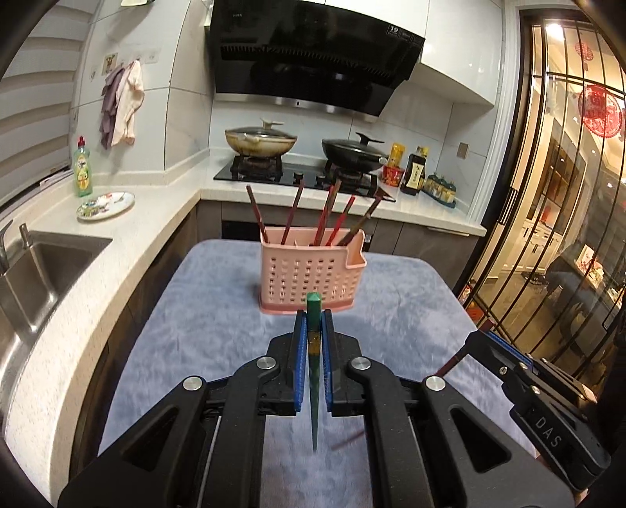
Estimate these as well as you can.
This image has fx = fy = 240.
Estimate the real-world distance between the point at (465,198) and the point at (268,445). Give it in centimetres.
Approx. 142.3 cm
Tell me the distance from the viewpoint to the point at (145,342). Give it in centimetres.
Approx. 30.6 cm
How distant is the point at (383,66) from the point at (145,342) in centimetres?
Approx. 121.8 cm
Find the difference in distance from the camera, the point at (465,198) versus the point at (268,445). Give it in centimetres.
Approx. 93.2 cm
Find the distance between the point at (383,66) and the camera. Give it in centimetres.
Approx. 78.0 cm
How far away does the point at (379,184) sit from the point where this was shot in centimetres?
Approx. 123.4 cm
